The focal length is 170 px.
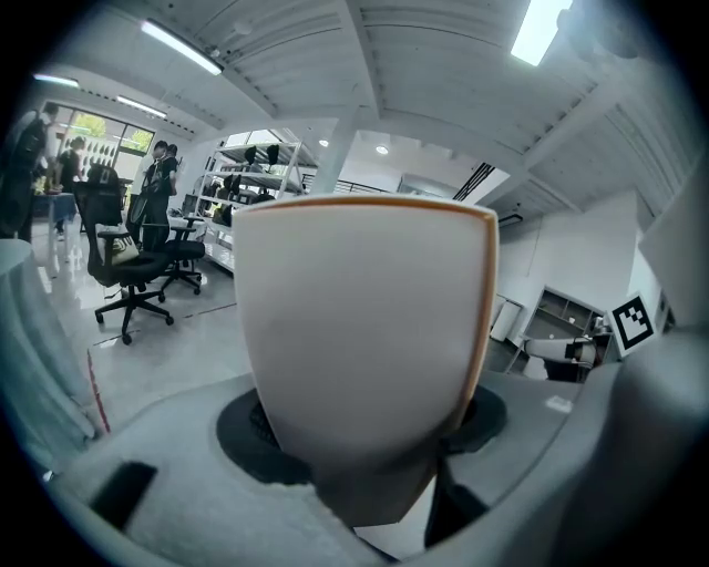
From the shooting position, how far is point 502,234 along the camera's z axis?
131.87 inches

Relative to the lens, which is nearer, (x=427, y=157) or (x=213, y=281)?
(x=213, y=281)

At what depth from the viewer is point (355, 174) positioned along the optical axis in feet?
23.845

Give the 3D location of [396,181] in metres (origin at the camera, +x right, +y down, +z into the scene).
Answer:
(1.801, -4.732, 7.143)

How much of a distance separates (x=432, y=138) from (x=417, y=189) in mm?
6538

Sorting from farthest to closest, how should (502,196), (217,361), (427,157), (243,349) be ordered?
(427,157) > (502,196) > (243,349) > (217,361)

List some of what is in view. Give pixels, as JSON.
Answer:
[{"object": "binder", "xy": [366, 333]}]

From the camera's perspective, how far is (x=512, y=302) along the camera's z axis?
2.273m

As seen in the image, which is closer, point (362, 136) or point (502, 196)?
point (502, 196)

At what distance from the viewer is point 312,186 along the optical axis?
1962 millimetres

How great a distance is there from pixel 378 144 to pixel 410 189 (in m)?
2.758

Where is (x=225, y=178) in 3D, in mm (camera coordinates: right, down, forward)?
(-1764, -1360, 1674)

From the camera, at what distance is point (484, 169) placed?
9.470 ft

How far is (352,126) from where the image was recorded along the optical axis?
1.826m

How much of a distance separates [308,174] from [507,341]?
32.996ft

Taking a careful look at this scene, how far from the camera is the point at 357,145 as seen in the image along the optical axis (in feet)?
22.369

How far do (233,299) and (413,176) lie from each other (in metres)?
8.560

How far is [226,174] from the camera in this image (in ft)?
5.711
